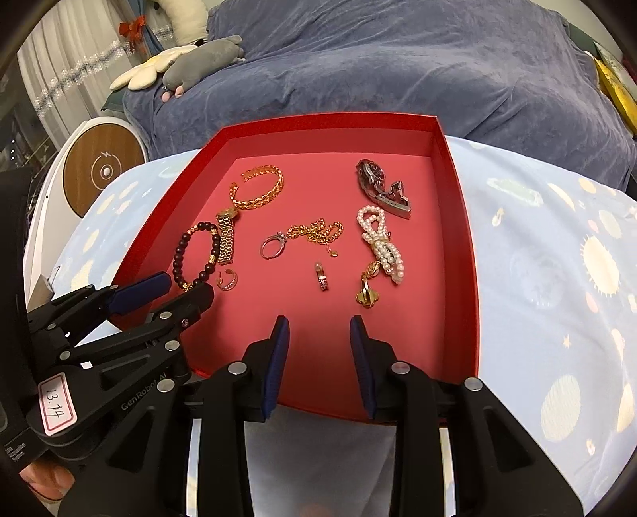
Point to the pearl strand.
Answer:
(380, 243)

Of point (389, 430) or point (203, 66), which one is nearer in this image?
point (389, 430)

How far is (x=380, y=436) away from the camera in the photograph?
10.7 cm

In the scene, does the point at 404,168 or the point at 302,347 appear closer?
the point at 302,347

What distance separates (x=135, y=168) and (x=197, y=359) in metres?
0.495

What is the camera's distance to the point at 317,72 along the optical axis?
58.2cm

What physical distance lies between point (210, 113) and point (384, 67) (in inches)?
24.83

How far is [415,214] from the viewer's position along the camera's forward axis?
186 mm

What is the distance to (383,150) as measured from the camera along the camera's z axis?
23.6 centimetres

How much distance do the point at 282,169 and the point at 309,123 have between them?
0.190 ft

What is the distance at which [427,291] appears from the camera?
149mm

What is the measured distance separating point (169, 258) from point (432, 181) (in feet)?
0.846

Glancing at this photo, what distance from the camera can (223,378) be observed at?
0.070 meters

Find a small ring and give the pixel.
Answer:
(321, 277)

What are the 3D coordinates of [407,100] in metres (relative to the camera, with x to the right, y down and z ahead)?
(0.249, -0.442, 0.548)

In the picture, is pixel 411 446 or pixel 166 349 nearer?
pixel 411 446

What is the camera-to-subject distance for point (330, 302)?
158 millimetres

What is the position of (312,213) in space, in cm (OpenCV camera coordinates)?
(-0.5, -3.8, 20.6)

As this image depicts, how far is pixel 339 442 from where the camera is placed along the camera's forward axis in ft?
0.357
